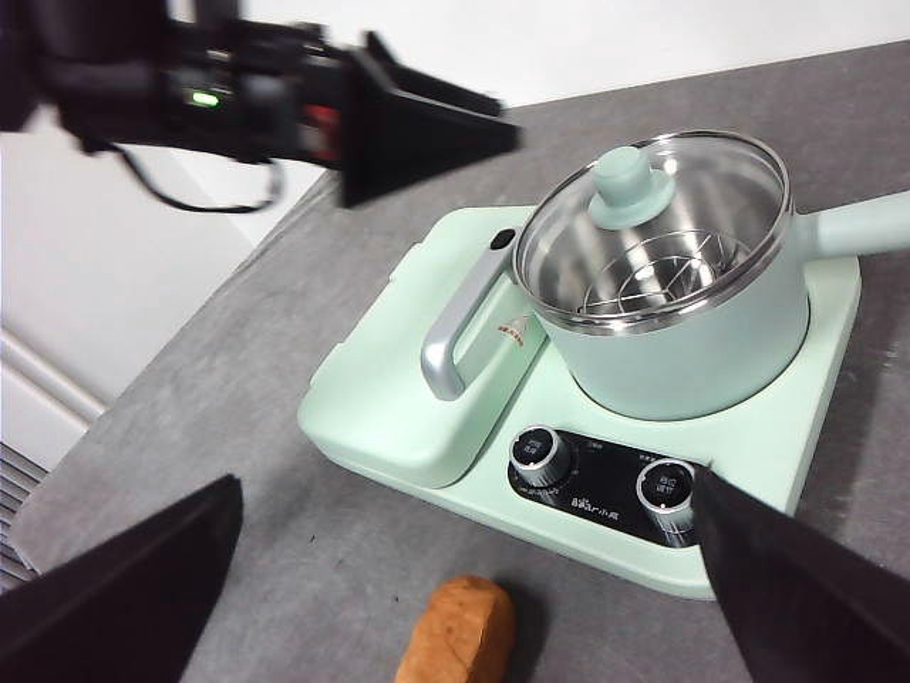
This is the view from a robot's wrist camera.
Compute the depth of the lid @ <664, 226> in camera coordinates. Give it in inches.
15.0 in.
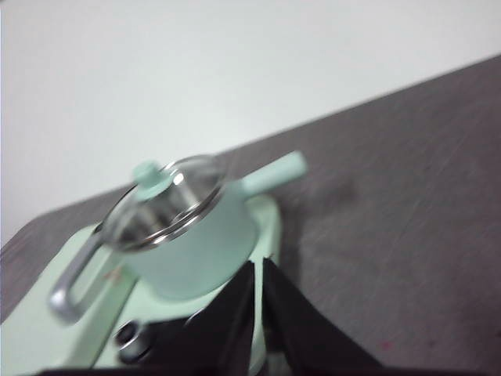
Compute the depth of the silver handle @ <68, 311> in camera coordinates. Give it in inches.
14.8 in.
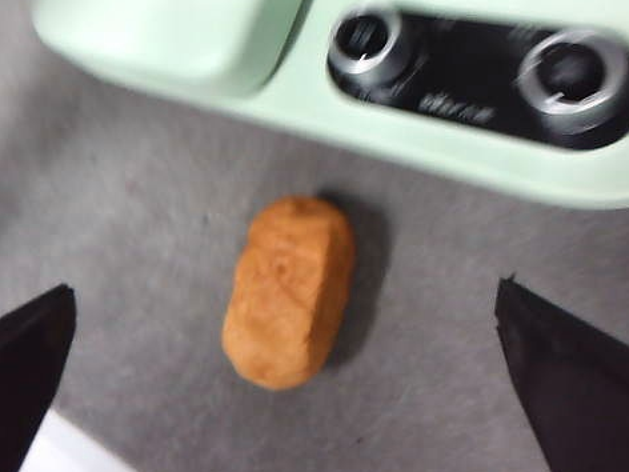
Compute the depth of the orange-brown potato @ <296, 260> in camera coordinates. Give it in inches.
11.0 in.
